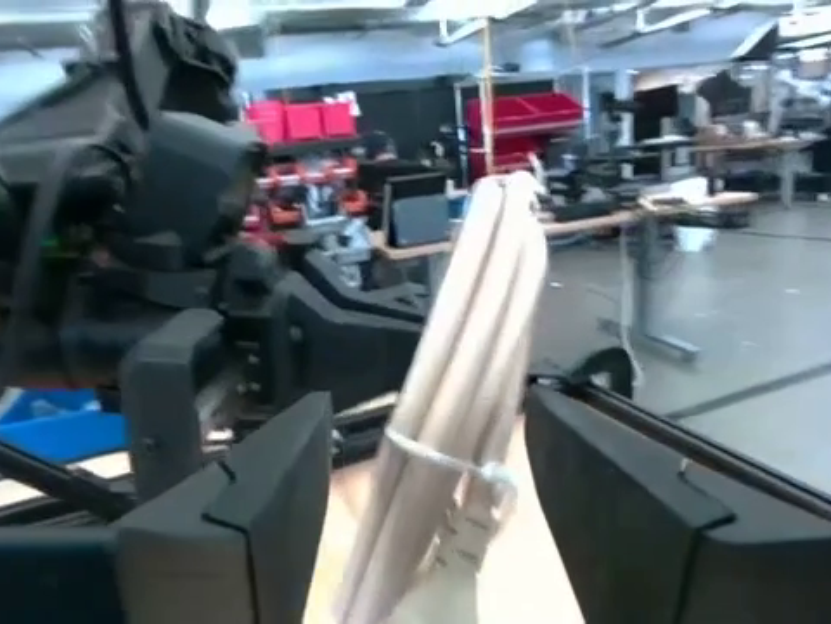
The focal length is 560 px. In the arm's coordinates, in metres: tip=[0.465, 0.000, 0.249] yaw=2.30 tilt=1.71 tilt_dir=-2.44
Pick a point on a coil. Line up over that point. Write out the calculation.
Coil: pixel (471, 330)
Spot straight below the gripper: (428, 425)
Offset right in the picture ≈ 0.012 m
Offset up in the picture ≈ 0.006 m
Picture right, in the arm's axes = (cos(yaw), sin(yaw)) = (cos(2.30), sin(2.30)) = (-0.666, 0.746)
Picture up, in the arm's axes = (-sin(yaw), cos(yaw)) = (-0.746, -0.666)
Move = offset right × picture right + offset up × picture up = 0.012 × (-0.666, 0.746) + 0.006 × (-0.746, -0.666) = (-0.012, 0.005) m
New position = tip + move = (0.465, 0.000) + (-0.012, 0.005) = (0.453, 0.005) m
Length of the move = √((-0.012)² + 0.005²) = 0.013 m
Lined up to begin with (within 0.02 m)? 0.013 < 0.02, so yes
